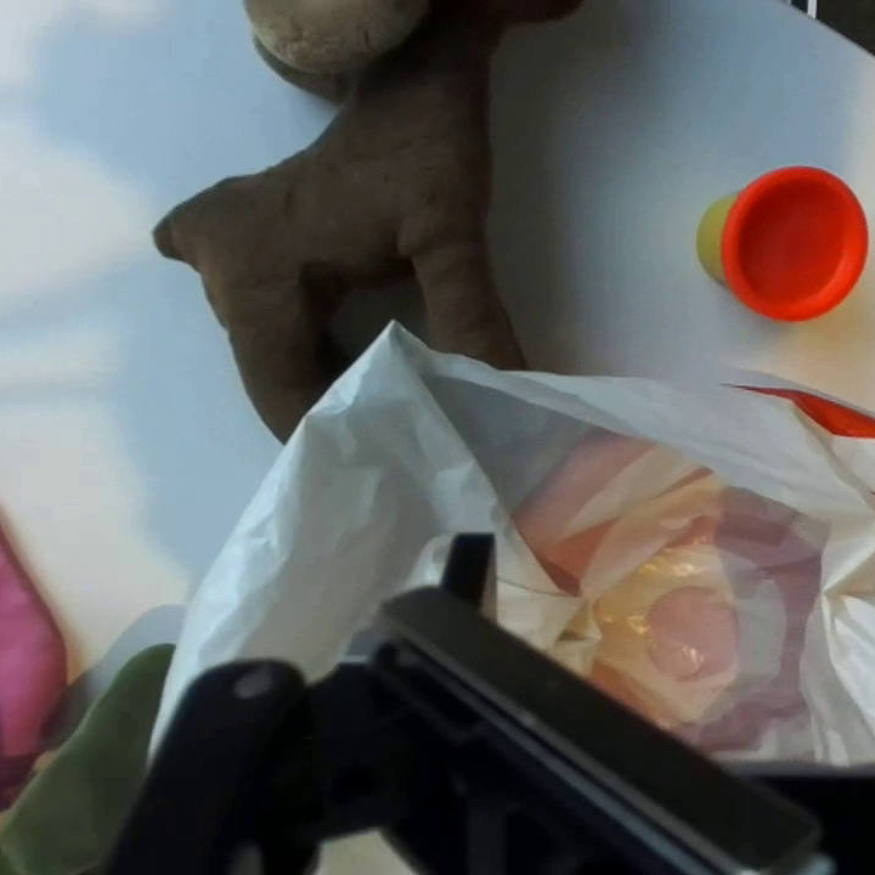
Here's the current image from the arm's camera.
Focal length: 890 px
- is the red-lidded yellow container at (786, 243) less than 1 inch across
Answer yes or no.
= No.
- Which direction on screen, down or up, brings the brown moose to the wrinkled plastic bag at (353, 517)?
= down
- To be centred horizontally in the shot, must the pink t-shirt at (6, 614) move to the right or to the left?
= right
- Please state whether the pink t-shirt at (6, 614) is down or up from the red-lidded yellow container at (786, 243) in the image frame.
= down
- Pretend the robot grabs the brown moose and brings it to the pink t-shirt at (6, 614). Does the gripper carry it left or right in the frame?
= left
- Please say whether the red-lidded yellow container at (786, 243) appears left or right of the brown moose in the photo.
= right
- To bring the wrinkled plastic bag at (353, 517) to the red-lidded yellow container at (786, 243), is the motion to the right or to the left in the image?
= right
